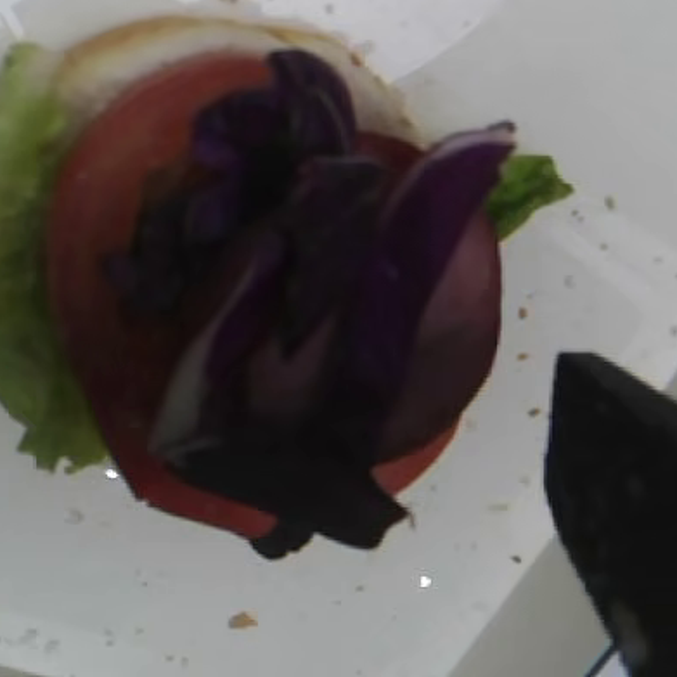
In the gripper's own frame, what is the left/right and up/down move toward the tomato slice @ [125, 357]?
Left by 0.022 m and up by 0.001 m
remaining end effector advance to the tomato slice @ [125, 357]?
Approximately 0.016 m
